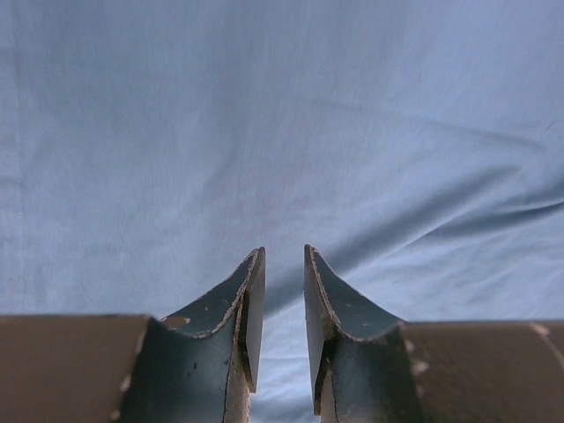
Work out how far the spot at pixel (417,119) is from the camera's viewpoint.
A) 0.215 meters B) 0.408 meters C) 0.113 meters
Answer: A) 0.215 meters
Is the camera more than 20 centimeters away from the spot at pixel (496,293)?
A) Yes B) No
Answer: A) Yes
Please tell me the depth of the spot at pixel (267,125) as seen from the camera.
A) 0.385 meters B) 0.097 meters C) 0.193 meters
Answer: C) 0.193 meters
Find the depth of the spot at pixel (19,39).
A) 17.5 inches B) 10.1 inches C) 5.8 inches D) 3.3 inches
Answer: C) 5.8 inches
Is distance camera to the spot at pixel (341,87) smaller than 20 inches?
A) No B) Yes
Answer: B) Yes
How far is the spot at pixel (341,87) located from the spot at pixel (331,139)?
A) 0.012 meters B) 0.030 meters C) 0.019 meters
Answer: B) 0.030 meters
